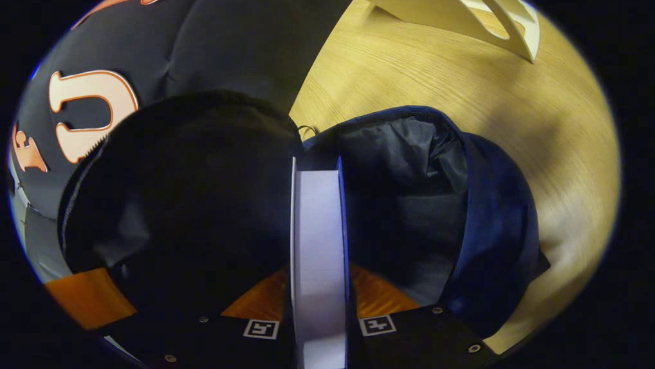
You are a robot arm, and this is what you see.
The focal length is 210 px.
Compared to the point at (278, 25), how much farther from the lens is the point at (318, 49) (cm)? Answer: 11
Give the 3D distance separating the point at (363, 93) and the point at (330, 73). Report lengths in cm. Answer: 13
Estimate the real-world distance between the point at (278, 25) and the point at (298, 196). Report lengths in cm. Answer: 41
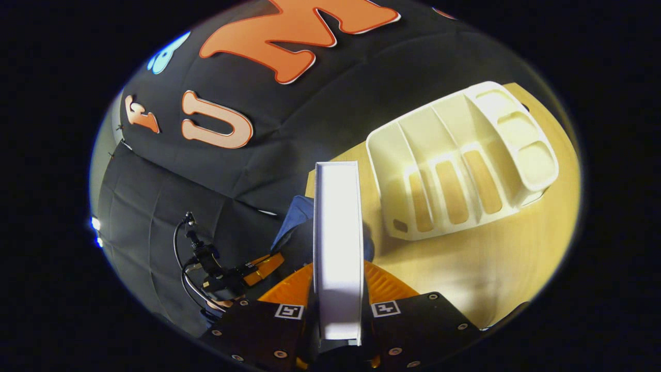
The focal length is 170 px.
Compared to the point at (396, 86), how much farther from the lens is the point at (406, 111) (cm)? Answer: 10
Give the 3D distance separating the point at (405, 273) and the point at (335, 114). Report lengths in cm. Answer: 52
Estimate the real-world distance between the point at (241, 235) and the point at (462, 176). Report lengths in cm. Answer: 97
